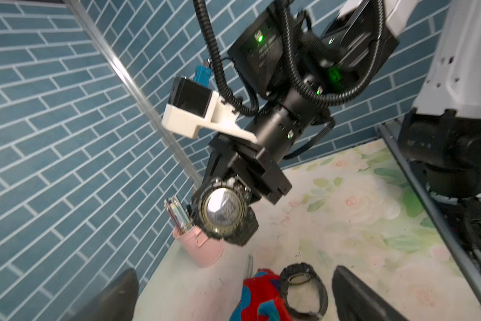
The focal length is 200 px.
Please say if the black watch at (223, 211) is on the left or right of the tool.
Left
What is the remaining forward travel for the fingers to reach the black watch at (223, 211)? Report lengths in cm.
8.1 centimeters
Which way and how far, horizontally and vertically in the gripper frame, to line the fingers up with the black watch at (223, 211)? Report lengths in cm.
Left by 1.1 centimeters, then down by 3.7 centimeters
